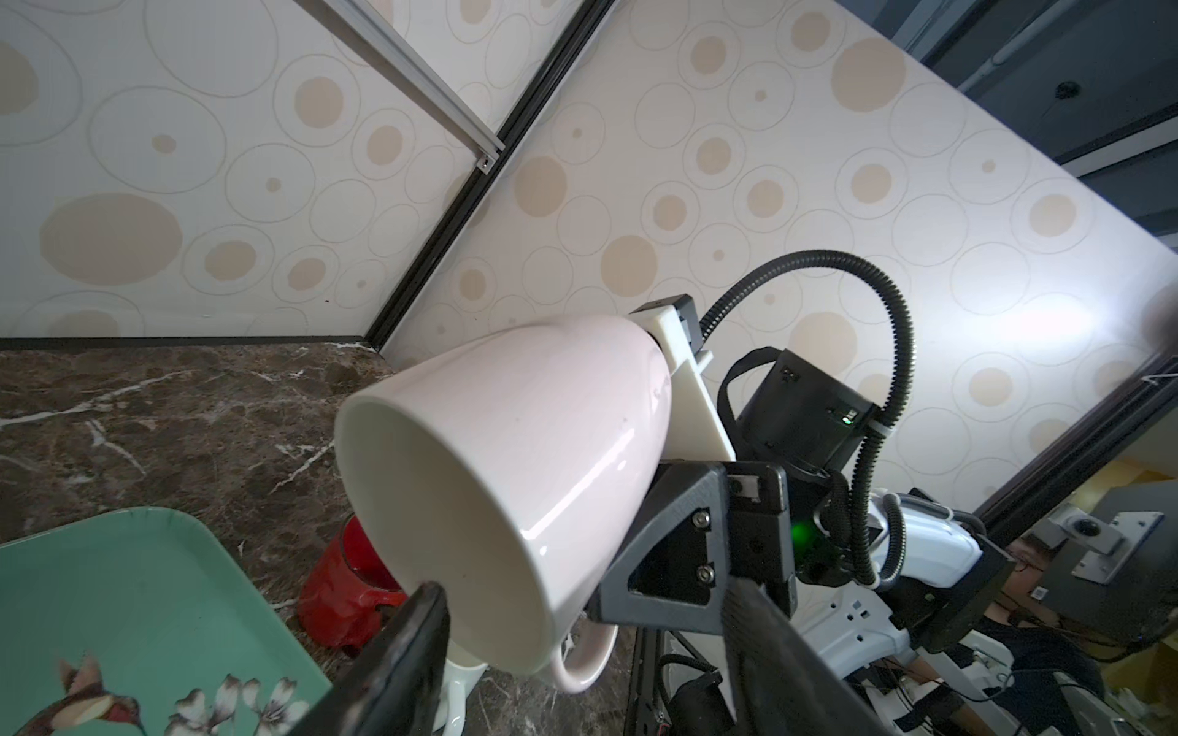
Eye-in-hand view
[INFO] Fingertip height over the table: 33.8 cm
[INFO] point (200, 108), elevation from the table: 25.1 cm
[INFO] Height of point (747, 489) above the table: 36.5 cm
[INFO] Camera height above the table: 39.5 cm
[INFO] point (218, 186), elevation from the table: 18.1 cm
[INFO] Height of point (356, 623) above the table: 4.3 cm
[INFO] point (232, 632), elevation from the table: 0.0 cm
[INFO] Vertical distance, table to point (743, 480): 36.6 cm
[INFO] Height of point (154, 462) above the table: 0.0 cm
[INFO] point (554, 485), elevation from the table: 35.3 cm
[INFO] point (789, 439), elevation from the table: 39.4 cm
